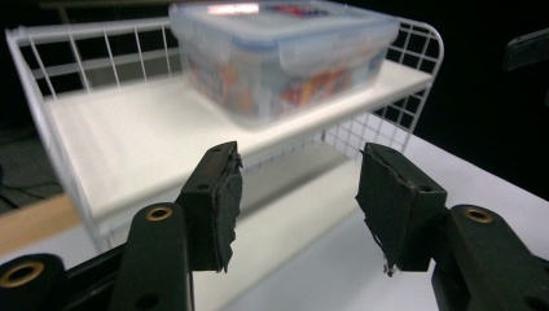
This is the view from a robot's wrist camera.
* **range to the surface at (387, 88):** 310 millimeters.
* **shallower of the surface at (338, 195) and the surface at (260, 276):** The surface at (260, 276).
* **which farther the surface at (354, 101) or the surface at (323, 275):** The surface at (323, 275).
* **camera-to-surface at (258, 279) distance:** 318 millimeters.
